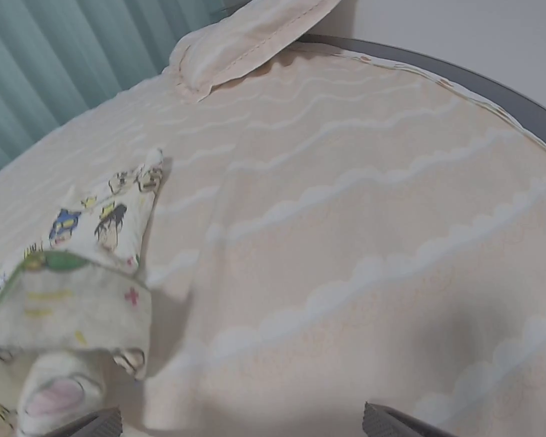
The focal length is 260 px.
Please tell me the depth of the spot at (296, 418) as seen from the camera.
9.4 cm.
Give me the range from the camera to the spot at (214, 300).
14.8 cm.
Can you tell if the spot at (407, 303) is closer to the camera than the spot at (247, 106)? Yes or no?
Yes.
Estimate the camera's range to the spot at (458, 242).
15.5 cm.
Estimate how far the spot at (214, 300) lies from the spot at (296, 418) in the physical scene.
8.2 cm.
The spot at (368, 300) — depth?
13.2 cm.
